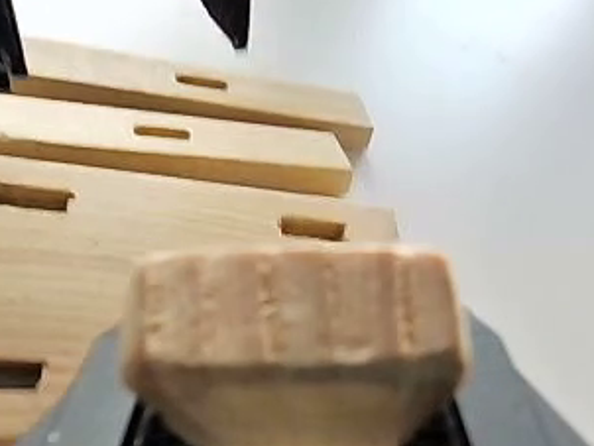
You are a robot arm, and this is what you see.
**Question:** Depth to the point at column 282, row 431, please. A rough figure will do.
**Answer:** I'd say 7 cm.

**Question:** i need the depth for the point at column 392, row 224
A rough figure will do.
**Answer:** Depth: 31 cm.

**Question:** From the point at column 364, row 411, how far is the point at column 392, row 224? A rough figure will do.
**Answer:** roughly 25 cm

**Question:** Of the point at column 28, row 295 and the point at column 4, row 99, which has the smaller depth?
**Answer:** That's the point at column 28, row 295.

**Question:** Going by depth from the camera, is the point at column 185, row 236 the nearer one relative to the point at column 463, row 63? True or false?
**Answer:** true

